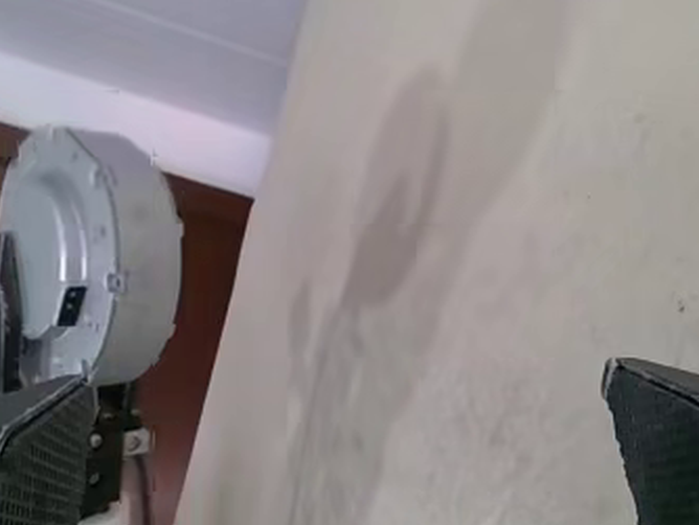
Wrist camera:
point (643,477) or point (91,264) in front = Point (643,477)
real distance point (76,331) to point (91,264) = 2.2 centimeters
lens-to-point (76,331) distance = 24.3 centimeters
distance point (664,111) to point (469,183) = 11.2 centimeters
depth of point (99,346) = 24.4 centimeters
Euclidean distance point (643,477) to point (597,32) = 19.9 centimeters
